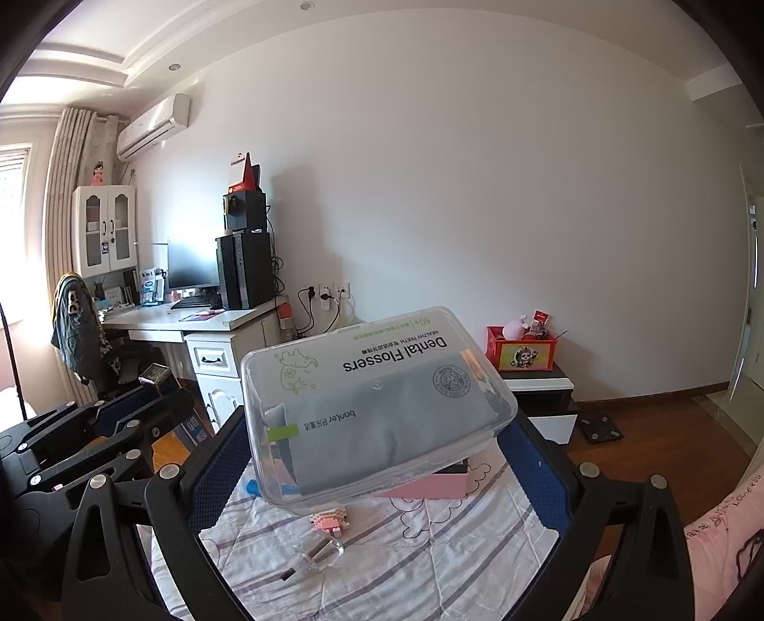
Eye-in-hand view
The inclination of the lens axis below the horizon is 13°.
